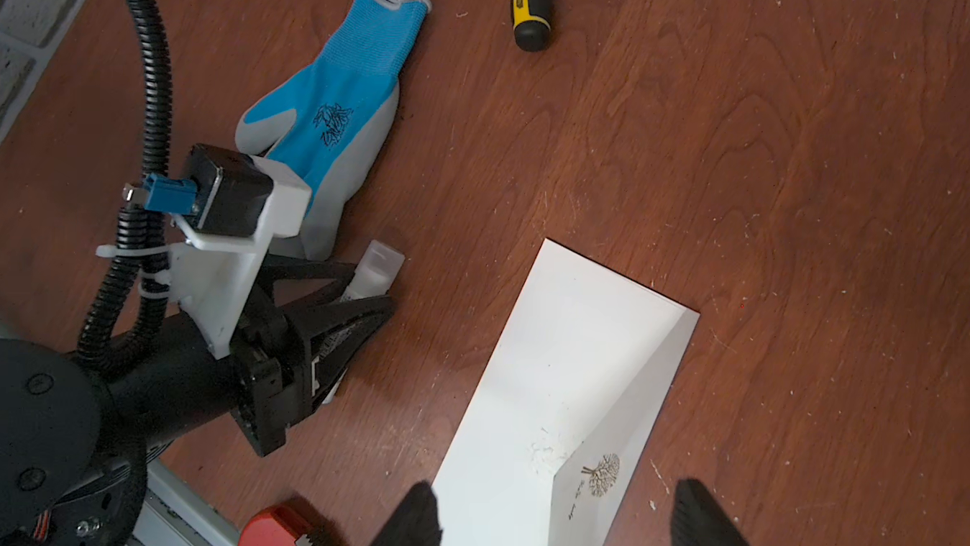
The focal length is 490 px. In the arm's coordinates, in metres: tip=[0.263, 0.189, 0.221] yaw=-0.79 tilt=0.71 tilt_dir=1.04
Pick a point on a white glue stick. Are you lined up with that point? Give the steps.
White glue stick: at (380, 262)
Spot straight below the gripper: (622, 398)
Gap right in the image ≈ -0.163 m
Gap up in the image ≈ 0.083 m
Image right, in the arm's axes = (cos(yaw), sin(yaw)) = (cos(-0.79), sin(-0.79)) = (0.704, -0.710)
Image up, in the arm's axes = (-sin(yaw), cos(yaw)) = (0.710, 0.704)
Move = gap right × image right + gap up × image up = -0.163 × (0.704, -0.710) + 0.083 × (0.710, 0.704) = (-0.056, 0.174) m
New position = tip + move = (0.263, 0.189) + (-0.056, 0.174) = (0.207, 0.363) m
Length of the move = √((-0.056)² + 0.174²) = 0.183 m
Lined up (within 0.02 m)? 0.183 ≥ 0.02, so no
